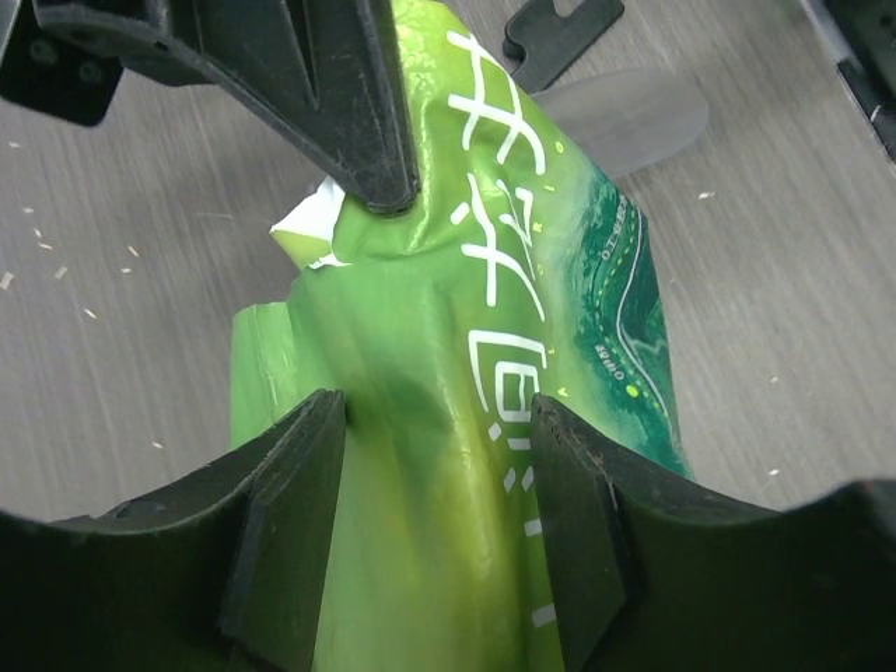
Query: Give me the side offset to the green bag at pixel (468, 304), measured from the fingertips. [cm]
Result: 0.8 centimetres right.
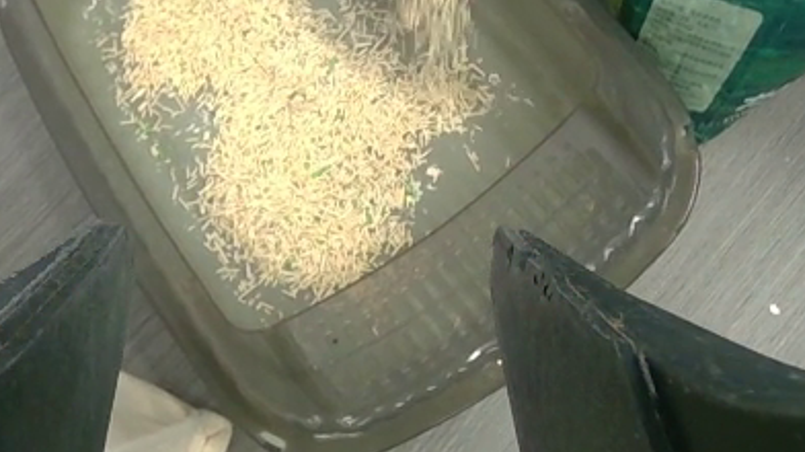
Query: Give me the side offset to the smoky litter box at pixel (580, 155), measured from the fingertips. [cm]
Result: 12.0 centimetres right.
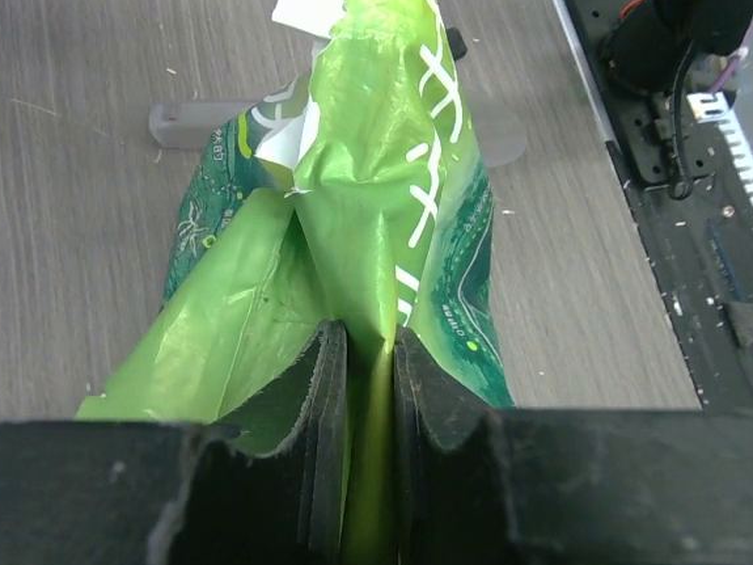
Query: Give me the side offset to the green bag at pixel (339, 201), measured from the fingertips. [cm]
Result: 0.8 centimetres left.
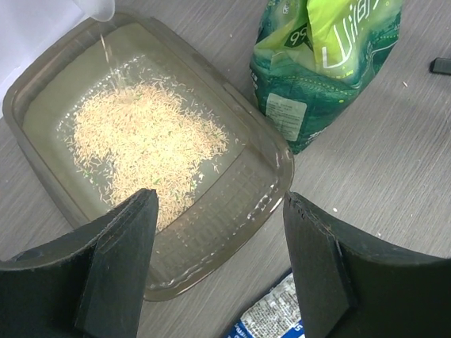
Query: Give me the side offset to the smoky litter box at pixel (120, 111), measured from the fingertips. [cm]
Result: 15.8 centimetres left.
